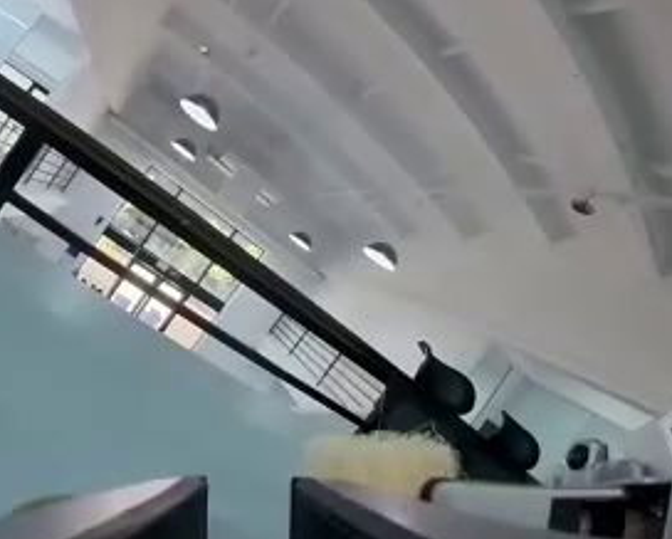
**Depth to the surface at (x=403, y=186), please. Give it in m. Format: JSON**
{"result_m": 5.58}

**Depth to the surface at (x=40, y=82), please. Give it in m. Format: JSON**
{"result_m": 3.79}

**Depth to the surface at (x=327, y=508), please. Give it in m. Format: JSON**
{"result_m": 0.08}

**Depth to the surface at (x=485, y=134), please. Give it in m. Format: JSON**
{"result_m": 4.04}

